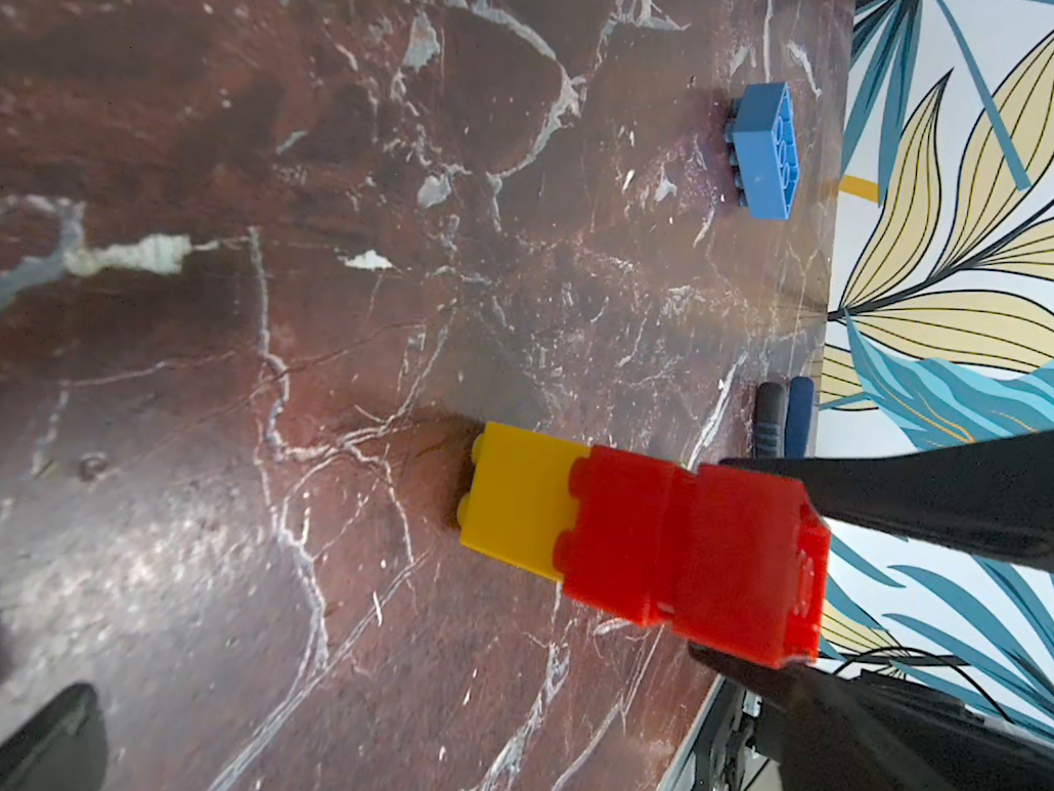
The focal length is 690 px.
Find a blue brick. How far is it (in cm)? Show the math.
Position in the image: (763, 148)
Edges: (754, 84), (771, 220)
Span in pixels = sqrt((771 - 754)**2 + (220 - 84)**2) = 137 px
Physical span ~ 7.2 cm
Depth = focal length * physical span / span in pixels = 690 * 7.2 / 137 = 36.3 cm
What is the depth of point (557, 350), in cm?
23.1
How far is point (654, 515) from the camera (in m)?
0.145
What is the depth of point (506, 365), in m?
0.205
